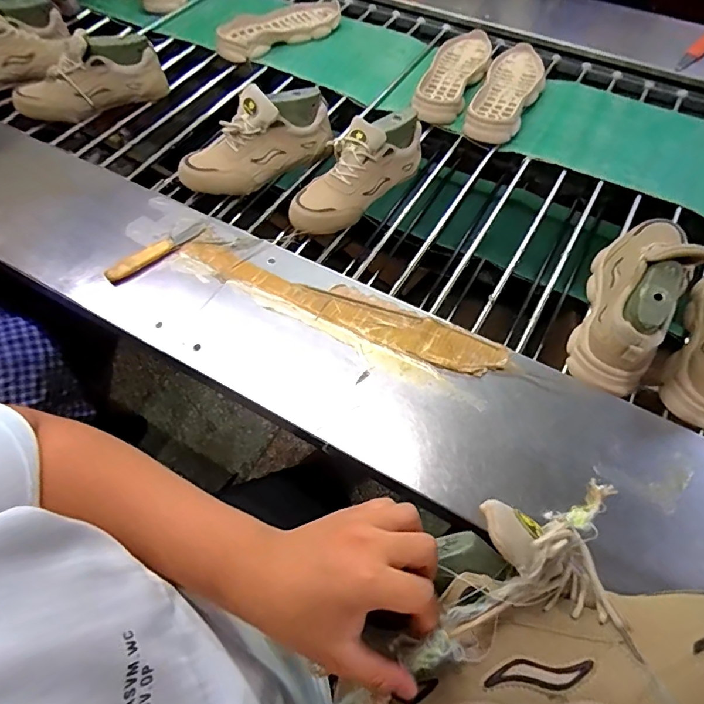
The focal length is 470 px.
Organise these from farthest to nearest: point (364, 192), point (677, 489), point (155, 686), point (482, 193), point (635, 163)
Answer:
point (482, 193), point (635, 163), point (364, 192), point (677, 489), point (155, 686)

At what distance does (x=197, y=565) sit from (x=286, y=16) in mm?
1242

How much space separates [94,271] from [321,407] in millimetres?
421

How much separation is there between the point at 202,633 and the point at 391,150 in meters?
0.712

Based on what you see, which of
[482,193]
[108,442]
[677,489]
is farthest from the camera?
[482,193]

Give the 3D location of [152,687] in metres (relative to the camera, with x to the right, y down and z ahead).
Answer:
(-0.107, 0.181, 0.264)

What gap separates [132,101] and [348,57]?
0.488 m

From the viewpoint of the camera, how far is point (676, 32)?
119.6cm

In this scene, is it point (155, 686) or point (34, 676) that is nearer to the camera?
point (34, 676)

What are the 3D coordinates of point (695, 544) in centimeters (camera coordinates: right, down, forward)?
(38.4, 21.4, 51.2)

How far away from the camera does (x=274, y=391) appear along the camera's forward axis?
24.80 inches

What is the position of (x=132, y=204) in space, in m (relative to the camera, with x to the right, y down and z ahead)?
(-0.378, -0.256, 0.824)

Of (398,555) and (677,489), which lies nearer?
(398,555)

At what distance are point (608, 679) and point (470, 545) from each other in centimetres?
10.7

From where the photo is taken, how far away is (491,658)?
30.5 cm

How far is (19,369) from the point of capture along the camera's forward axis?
0.843m

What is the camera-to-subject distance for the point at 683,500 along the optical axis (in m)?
0.531

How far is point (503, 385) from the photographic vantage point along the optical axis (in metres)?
0.616

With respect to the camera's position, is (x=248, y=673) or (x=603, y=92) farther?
(x=603, y=92)

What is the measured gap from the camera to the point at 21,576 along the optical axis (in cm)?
24.5

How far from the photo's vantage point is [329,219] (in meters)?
0.789

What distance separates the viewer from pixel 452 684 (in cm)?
30.5

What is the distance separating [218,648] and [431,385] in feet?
1.267
